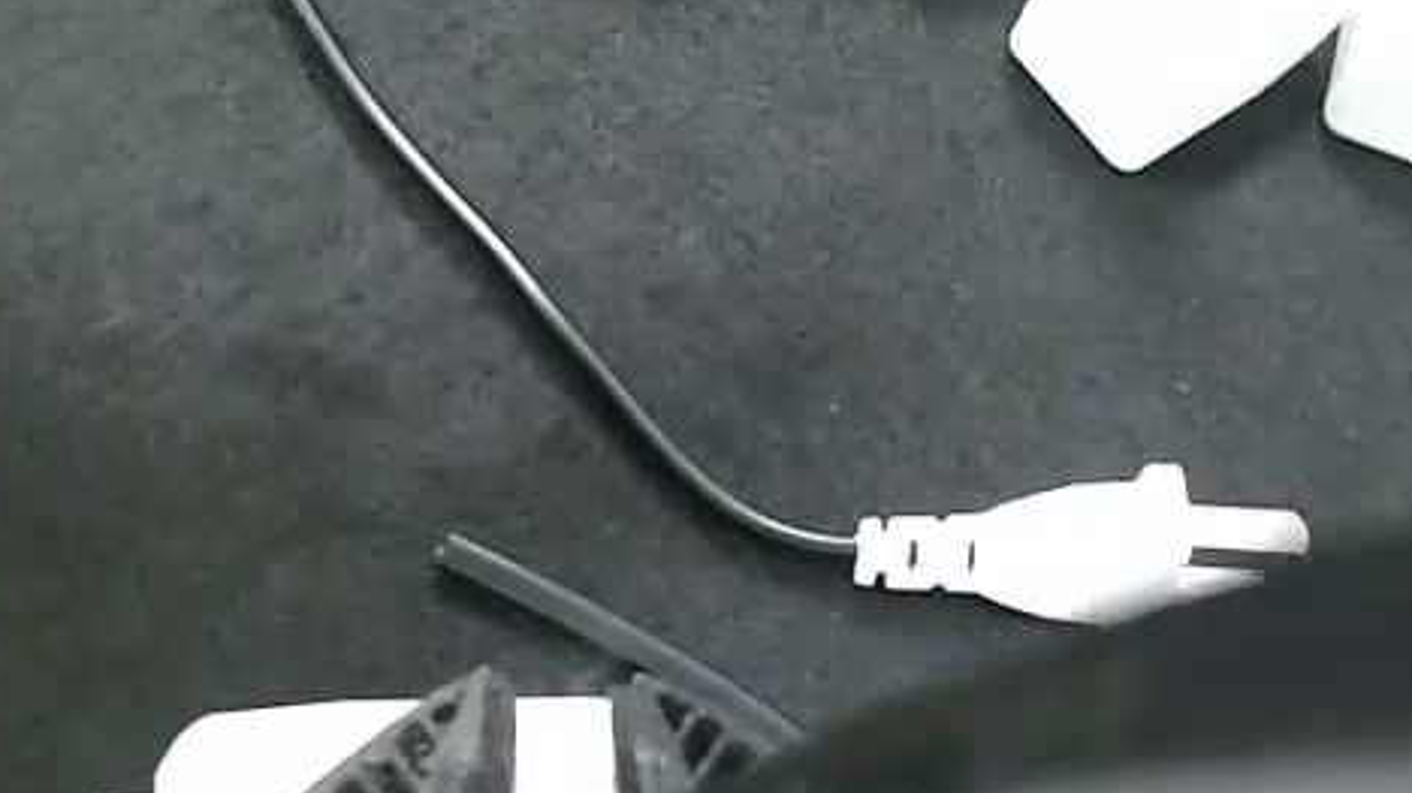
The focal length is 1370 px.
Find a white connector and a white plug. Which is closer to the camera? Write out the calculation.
White connector: pixel (1084, 550), depth: about 16.6 cm
White plug: pixel (1190, 4), depth: about 19.4 cm
Compare the depths: 16.6 < 19.4
Closer: white connector
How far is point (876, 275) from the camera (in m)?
0.192
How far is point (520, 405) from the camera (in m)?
0.177
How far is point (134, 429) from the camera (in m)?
0.168
